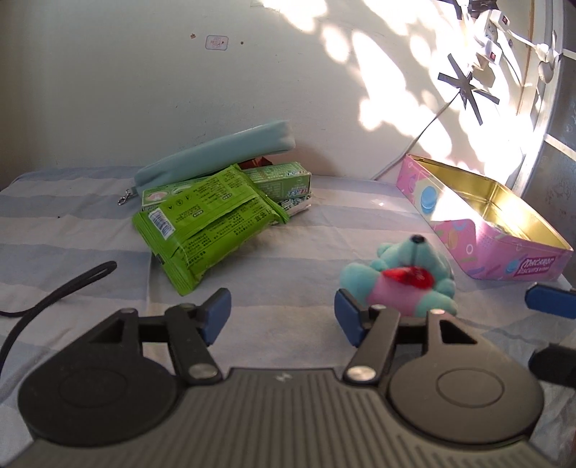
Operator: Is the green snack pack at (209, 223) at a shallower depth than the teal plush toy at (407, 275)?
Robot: No
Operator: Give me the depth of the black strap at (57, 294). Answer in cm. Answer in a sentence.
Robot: The camera is separated from the black strap at (57, 294) by 16.8cm.
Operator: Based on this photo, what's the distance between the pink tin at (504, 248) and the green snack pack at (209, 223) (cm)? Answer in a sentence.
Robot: Measured point to point, the pink tin at (504, 248) and the green snack pack at (209, 223) are 34.5cm apart.
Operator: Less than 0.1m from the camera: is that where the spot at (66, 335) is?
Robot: No
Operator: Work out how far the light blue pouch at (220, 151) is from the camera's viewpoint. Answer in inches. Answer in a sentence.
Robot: From the viewpoint of this photo, the light blue pouch at (220, 151) is 11.9in away.
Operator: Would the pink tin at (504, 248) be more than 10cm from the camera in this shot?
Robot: Yes
